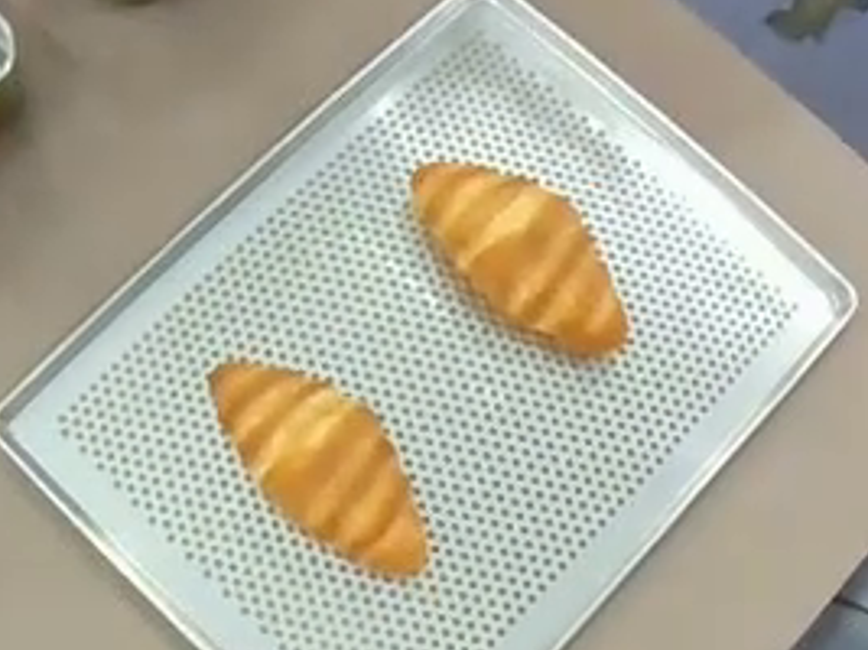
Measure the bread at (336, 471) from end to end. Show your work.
True size ≈ 14.5 cm
Endpoints: (229, 364), (427, 562)
Size in the image = √((427 - 229)² + (562 - 364)²) = 280 px
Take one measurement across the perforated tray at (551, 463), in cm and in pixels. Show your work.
True size ≈ 30.8 cm
Endpoints: (238, 181), (627, 569)
Size in the image = √((627 - 238)² + (569 - 181)²) = 549 px
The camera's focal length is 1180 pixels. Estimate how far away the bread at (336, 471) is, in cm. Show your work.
Distance = focal length · true size / size in the image = 1180 · 14.5 / 280 = 61.1 cm
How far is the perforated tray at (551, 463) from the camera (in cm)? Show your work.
Distance = focal length · true size / size in the image = 1180 · 30.8 / 549 = 66.2 cm
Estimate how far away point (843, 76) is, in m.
1.70
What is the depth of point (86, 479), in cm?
62.7
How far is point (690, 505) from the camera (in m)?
0.63
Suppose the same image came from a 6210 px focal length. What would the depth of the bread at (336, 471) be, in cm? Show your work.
Distance = focal length · true size / size in the image = 6210 · 14.5 / 280 = 321.6 cm
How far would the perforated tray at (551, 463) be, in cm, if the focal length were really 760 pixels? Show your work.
Distance = focal length · true size / size in the image = 760 · 30.8 / 549 = 42.6 cm
